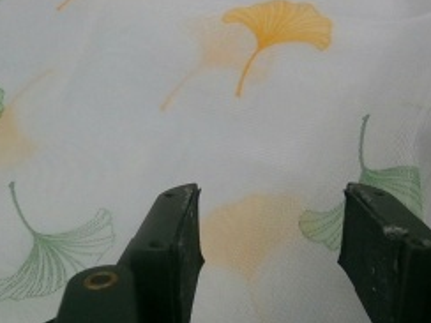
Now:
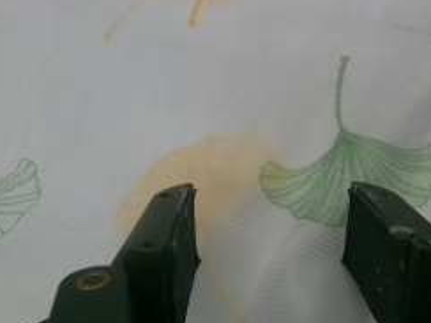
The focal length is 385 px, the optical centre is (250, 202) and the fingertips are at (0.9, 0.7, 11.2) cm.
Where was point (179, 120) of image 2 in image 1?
[228, 180]
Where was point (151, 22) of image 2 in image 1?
[202, 94]
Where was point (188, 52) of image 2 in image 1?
[234, 120]
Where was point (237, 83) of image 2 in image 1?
[276, 146]
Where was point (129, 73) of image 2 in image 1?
[185, 138]
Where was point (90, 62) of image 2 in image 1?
[151, 128]
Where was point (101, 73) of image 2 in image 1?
[161, 138]
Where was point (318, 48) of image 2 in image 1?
[343, 113]
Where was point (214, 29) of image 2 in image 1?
[256, 99]
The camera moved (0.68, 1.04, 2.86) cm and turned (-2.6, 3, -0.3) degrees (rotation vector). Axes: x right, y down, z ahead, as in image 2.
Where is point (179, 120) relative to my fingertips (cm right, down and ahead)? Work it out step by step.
Match in image 1: (228, 180)
Lens distortion: small
Without the rotation = (228, 180) rotated by (2.6, -3, 0.3) degrees = (208, 162)
Disparity in y = 162 - 120 = 42 px
Pixels from centre = 162 - 202 = -40 px
Depth = (focal length * move down - pixels from centre * move ahead) / disparity = (385 * 1.04 - (-40) * 2.86) / 42 = (400.4 - (-114.4)) / 42 = 514.8 / 42 = 12.3 cm
Right of the camera = (x - centre x) * depth / focal length = (179 - 250) * 12.3 / 385 = -2.3 cm
Down from the camera = (y - centre y) * depth / focal length = (120 - 202) * 12.3 / 385 = -2.6 cm
From the fingertips = (right, down, depth) - fingertips = (-2.3, -2.6, 12.3) - (0.9, 0.7, 11.2) = (-3.2, -3.3, 1.1) cm
Would closing now pinch that exact spot? no
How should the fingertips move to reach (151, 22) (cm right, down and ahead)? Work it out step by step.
Match in image 1: (202, 94)
Lens distortion: small
Without the rotation = (202, 94) rotated by (2.6, -3, 0.3) degrees = (181, 74)
Disparity in y = 74 - 22 = 52 px
Pixels from centre = 74 - 202 = -128 px
Depth = (focal length * move down - pixels from centre * move ahead) / disparity = (385 * 1.04 - (-128) * 2.86) / 52 = (400.4 - (-366.08)) / 52 = 766.48 / 52 = 14.7 cm
Right of the camera = (x - centre x) * depth / focal length = (151 - 250) * 14.7 / 385 = -3.8 cm
Down from the camera = (y - centre y) * depth / focal length = (22 - 202) * 14.7 / 385 = -6.9 cm
From the fingertips = (right, down, depth) - fingertips = (-3.8, -6.9, 14.7) - (0.9, 0.7, 11.2) = (-4.7, -7.6, 3.5) cm
Would closing now pinch that exact spot? no
